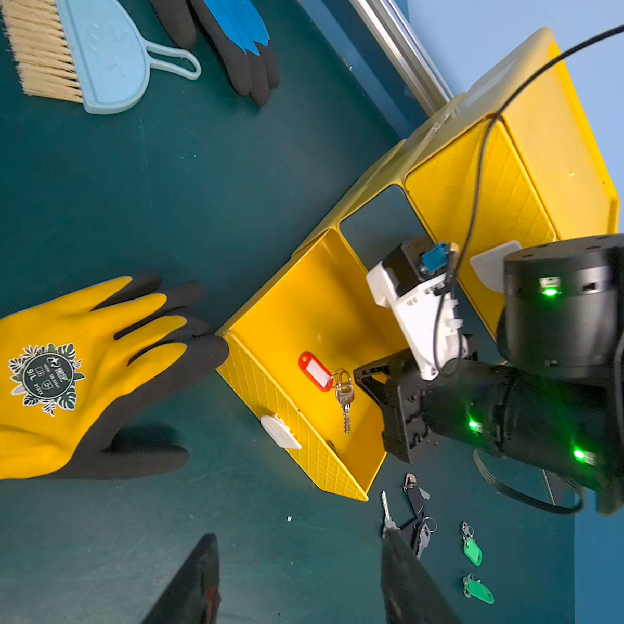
How far to the left or right of where the gripper is pointing is the white handle?

left 0.131 metres

What lateral offset do the fingertips have to make up to be aligned with the yellow glove?

left 0.165 metres

How far is the white handle from me, looking through this camera?

0.317 metres

How far forward must the end effector still travel before its fingertips draw level with the yellow glove?

0.100 metres

From the hand camera, give the white handle's vertical offset from the gripper centerline.

up 0.161 metres

